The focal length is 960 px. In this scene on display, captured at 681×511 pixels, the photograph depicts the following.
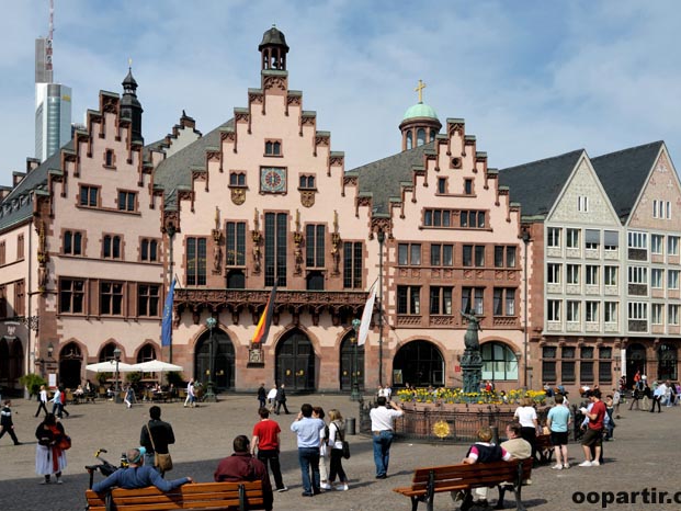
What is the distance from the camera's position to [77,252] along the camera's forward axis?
58.5m

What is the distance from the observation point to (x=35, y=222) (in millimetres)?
57074

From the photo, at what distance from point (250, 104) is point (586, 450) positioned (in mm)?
42999

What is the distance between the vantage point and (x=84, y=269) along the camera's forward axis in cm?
5871

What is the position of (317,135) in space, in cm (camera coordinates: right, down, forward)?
(-151, -787, 6295)

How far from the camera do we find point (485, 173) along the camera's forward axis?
64.7 meters

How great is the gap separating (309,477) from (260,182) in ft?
145

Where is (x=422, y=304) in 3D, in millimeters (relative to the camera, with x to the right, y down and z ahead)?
(5479, 3250, 63921)

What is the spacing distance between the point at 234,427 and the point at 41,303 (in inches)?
920

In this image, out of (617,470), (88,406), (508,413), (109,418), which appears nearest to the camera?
(617,470)

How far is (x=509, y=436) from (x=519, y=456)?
0.78 metres

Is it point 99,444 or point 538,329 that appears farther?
point 538,329

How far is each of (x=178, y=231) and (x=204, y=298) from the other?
4.72 meters

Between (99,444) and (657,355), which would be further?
(657,355)

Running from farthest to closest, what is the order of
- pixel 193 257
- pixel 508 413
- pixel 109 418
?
1. pixel 193 257
2. pixel 109 418
3. pixel 508 413

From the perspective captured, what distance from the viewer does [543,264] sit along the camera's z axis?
65.7 m

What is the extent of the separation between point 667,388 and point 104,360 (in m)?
34.7

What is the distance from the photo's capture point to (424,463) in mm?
24716

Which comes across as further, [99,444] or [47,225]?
[47,225]

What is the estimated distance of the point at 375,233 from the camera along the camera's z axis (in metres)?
63.6

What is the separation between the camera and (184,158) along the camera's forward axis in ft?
248

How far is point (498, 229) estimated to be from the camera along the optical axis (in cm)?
6497

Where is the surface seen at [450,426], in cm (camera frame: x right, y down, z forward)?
(346, 538, 3027)
